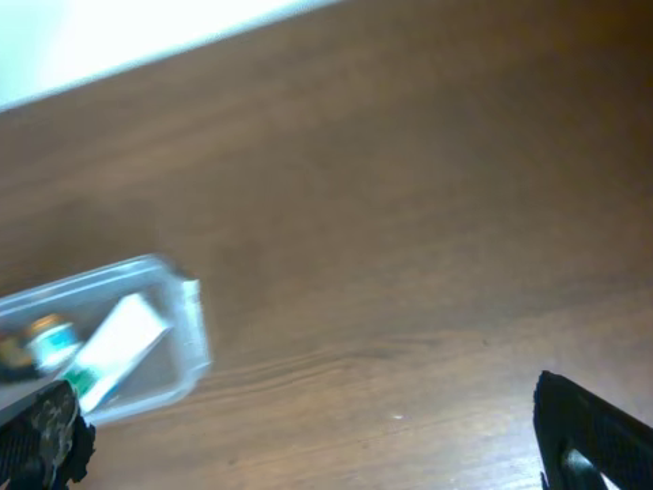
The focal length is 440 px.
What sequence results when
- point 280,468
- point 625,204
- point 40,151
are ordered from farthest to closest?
1. point 40,151
2. point 625,204
3. point 280,468

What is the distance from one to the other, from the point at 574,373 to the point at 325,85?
1.340ft

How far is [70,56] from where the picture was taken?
1.640ft

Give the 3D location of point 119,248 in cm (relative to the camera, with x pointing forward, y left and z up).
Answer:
(50.1, 24.5, -0.4)

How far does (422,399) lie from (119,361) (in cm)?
31.8

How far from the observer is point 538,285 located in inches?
18.72

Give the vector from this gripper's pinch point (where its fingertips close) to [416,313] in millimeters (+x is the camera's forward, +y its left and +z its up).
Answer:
(381, -103, -38)

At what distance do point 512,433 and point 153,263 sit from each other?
1.276ft

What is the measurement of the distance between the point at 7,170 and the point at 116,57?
20.1 centimetres

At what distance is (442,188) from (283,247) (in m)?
0.187

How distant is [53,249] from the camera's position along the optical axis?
505 mm

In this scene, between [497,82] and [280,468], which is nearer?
[280,468]

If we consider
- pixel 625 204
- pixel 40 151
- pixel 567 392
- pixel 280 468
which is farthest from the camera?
pixel 40 151

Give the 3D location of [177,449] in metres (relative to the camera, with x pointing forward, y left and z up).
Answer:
(0.462, 0.161, -0.221)

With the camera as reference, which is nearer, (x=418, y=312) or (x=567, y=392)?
(x=567, y=392)

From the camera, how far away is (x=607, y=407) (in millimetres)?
80

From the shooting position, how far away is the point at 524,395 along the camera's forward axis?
0.458 meters

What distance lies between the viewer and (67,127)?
1.746ft

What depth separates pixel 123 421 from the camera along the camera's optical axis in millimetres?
468

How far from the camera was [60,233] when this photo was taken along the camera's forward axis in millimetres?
509

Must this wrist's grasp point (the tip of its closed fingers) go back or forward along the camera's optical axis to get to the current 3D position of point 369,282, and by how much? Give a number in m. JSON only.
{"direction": "forward", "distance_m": 0.388}

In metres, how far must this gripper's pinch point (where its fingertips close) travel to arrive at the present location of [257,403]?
0.401

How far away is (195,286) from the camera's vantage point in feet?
1.547

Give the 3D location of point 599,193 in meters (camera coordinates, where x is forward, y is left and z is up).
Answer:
(0.489, -0.286, 0.054)

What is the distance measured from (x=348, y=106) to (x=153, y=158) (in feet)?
0.796

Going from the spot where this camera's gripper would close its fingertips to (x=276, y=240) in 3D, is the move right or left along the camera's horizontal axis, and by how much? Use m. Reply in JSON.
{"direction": "left", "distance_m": 0.048}
